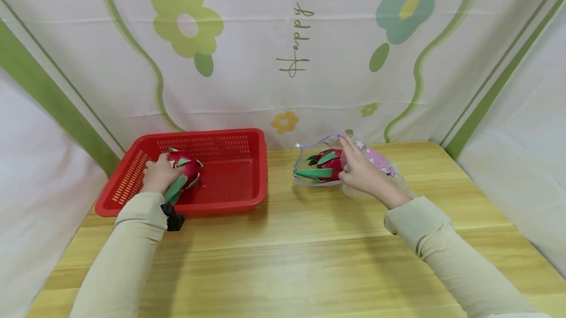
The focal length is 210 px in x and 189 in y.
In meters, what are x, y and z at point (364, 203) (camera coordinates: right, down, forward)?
(0.203, 0.123, 0.538)

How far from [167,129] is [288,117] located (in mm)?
335

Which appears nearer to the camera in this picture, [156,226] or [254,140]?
[156,226]

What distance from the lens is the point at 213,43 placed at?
0.416 m

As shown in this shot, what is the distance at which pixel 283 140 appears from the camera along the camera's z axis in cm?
64.4

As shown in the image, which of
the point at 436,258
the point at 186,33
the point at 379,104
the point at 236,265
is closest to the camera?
the point at 436,258

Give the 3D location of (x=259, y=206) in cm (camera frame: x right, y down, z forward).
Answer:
(-5.8, 13.3, 53.8)

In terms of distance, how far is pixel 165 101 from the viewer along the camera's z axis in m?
0.519

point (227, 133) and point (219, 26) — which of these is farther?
point (227, 133)

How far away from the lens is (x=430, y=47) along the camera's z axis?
47.7 centimetres

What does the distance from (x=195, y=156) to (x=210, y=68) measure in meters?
0.303

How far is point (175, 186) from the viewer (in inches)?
19.50

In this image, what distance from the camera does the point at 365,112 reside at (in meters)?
0.601

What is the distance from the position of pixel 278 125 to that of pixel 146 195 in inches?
14.87

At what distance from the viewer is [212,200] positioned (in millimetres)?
538

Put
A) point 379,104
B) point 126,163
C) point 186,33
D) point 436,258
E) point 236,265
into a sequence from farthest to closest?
point 379,104
point 126,163
point 236,265
point 186,33
point 436,258

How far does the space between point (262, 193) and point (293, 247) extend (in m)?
0.149

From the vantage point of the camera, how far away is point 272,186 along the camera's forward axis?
58.5 centimetres

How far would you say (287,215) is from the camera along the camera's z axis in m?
0.515

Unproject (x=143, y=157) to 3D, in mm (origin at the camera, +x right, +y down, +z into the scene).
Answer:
(-373, -4, 567)

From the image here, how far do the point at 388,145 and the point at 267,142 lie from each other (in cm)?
37.9

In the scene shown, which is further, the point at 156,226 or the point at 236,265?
the point at 236,265

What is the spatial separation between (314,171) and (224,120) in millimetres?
280
